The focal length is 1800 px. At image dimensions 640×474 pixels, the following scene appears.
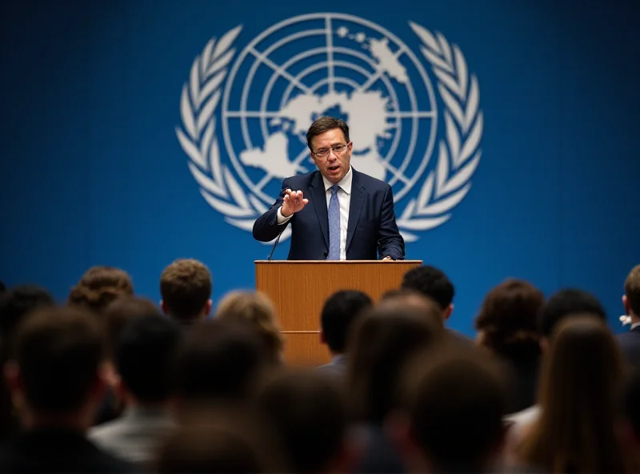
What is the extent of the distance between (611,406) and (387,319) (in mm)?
749

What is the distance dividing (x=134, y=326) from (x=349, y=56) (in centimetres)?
1051

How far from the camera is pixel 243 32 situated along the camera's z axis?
15.1 metres

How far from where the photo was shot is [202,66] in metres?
15.1

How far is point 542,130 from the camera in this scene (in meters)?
15.3

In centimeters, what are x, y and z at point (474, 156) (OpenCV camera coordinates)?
(131, -68, 1517)

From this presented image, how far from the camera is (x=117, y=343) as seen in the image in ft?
15.6

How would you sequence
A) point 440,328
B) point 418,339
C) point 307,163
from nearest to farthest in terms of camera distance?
point 418,339
point 440,328
point 307,163

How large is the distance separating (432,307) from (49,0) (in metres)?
10.1

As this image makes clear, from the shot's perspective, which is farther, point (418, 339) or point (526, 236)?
point (526, 236)

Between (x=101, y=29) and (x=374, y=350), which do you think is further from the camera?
(x=101, y=29)

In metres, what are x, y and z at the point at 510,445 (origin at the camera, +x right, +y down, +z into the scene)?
(0.50, 0.55, 4.73)

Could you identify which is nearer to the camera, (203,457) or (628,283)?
(203,457)

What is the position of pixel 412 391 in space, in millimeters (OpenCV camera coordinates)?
(155, 260, 3014)

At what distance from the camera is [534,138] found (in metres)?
15.3

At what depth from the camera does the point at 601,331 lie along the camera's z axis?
4.24 m

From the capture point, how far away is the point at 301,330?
30.2 ft

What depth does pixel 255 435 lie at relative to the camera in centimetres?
245

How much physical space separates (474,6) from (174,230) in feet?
10.4

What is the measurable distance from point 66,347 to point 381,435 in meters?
0.77

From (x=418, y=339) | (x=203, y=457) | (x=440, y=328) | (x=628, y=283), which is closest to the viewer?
(x=203, y=457)

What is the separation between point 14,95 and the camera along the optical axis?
15.5 meters

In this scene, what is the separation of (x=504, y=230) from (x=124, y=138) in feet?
10.9
